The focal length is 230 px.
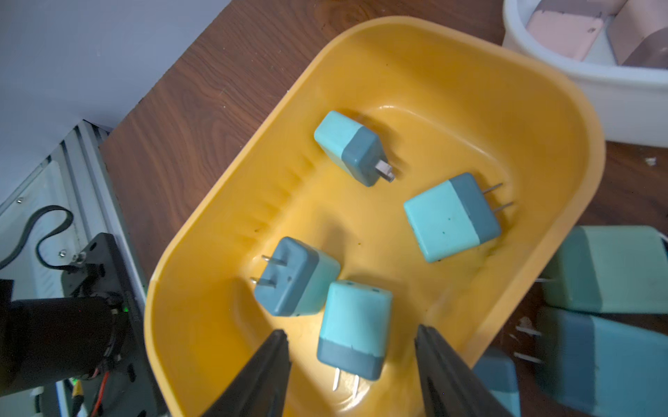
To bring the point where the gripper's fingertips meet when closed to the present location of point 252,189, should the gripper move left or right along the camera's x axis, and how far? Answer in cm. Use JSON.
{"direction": "left", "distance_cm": 7.1}

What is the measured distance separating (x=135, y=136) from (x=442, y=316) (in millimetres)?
434

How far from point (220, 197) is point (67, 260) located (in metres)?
0.298

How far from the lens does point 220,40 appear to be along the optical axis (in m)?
0.343

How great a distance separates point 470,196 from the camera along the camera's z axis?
148 mm

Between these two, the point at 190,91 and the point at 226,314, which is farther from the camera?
the point at 190,91

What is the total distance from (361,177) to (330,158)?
4.5cm

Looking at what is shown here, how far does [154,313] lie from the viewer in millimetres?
152

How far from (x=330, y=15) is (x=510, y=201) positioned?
28.4 centimetres

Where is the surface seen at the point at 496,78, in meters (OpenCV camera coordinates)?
(0.088, -0.070, 0.134)

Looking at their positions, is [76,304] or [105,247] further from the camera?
[105,247]

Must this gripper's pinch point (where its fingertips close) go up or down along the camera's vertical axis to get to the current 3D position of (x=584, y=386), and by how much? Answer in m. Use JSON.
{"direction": "down", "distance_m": 0.029}

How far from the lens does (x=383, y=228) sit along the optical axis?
18.7cm

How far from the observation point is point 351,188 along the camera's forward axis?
205 mm

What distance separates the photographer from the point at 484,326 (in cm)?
9.7

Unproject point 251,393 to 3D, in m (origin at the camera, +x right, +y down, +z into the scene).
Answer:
(-0.026, 0.048, 0.065)

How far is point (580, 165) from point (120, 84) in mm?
540

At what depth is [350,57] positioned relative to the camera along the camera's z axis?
173 mm

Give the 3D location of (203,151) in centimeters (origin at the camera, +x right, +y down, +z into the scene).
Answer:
(-16.8, -6.5, 27.9)

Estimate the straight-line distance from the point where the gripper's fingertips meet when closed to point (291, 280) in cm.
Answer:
6.3

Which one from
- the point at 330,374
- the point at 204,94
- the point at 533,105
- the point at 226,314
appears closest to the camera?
the point at 533,105

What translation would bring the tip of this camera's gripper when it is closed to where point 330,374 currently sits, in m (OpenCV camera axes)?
(-0.010, 0.061, 0.074)

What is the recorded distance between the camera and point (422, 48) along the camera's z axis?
15.3cm

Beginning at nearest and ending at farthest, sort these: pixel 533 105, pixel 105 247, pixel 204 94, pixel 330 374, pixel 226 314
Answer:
pixel 533 105 < pixel 330 374 < pixel 226 314 < pixel 105 247 < pixel 204 94

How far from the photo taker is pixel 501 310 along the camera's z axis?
0.319 ft

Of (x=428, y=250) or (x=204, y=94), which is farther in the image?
(x=204, y=94)

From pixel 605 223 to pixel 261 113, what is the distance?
311 mm
